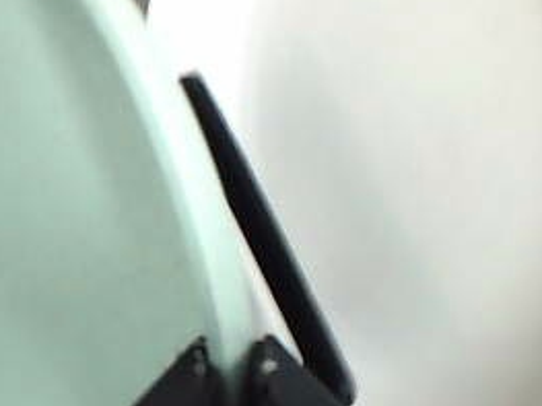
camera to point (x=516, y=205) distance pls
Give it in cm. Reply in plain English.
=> Point (x=516, y=205) is at a depth of 25.4 centimeters.
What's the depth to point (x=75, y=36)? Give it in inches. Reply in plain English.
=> Seen from the camera, point (x=75, y=36) lies at a depth of 5.8 inches.
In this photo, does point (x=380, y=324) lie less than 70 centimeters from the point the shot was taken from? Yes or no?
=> Yes
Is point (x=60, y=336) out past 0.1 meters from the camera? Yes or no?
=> Yes
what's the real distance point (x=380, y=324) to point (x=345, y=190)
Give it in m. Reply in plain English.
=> Taking depth into account, point (x=380, y=324) and point (x=345, y=190) are 0.043 meters apart.
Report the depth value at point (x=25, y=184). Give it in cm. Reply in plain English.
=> From the viewpoint of this photo, point (x=25, y=184) is 16.6 centimeters away.
